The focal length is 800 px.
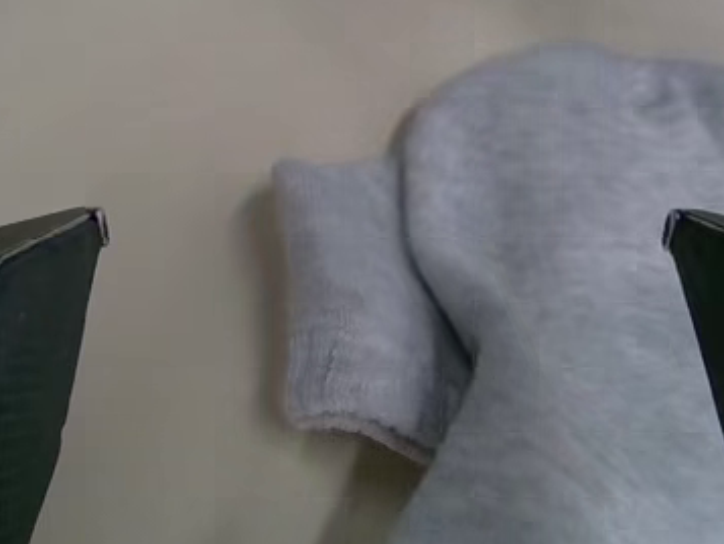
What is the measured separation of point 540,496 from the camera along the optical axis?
13.9 cm

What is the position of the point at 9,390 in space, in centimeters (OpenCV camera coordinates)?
(-3.2, 1.1, 7.3)

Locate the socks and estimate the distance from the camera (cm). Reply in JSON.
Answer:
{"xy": [591, 305], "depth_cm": 16.5}

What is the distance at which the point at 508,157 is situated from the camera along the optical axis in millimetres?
185

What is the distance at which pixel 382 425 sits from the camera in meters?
0.14

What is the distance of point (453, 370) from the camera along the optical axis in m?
0.15

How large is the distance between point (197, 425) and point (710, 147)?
14.9 cm

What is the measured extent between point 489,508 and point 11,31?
0.481 ft

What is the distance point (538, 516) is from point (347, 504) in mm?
32

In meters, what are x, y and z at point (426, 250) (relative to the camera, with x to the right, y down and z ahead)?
(0.013, -0.005, 0.163)

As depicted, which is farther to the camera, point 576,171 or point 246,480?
point 576,171

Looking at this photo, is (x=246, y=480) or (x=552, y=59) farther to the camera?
(x=552, y=59)

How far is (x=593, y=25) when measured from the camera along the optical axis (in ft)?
0.75

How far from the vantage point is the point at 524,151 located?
18.7 cm

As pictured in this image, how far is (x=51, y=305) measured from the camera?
0.273 feet

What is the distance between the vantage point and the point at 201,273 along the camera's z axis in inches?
5.96

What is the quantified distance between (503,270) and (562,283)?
0.01m
